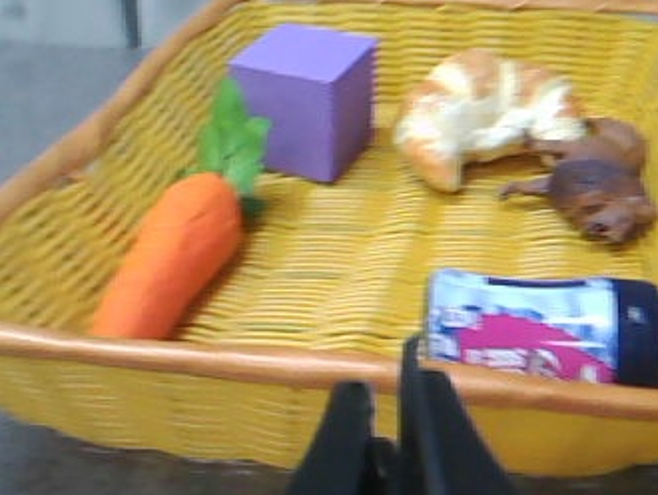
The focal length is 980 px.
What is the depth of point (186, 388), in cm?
28.4
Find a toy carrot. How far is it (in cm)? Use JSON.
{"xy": [188, 238], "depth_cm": 40.3}
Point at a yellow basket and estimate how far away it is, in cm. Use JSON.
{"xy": [316, 308], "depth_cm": 41.1}
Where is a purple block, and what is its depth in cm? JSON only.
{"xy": [304, 76], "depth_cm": 48.9}
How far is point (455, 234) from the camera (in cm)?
47.4
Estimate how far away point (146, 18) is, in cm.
79.3
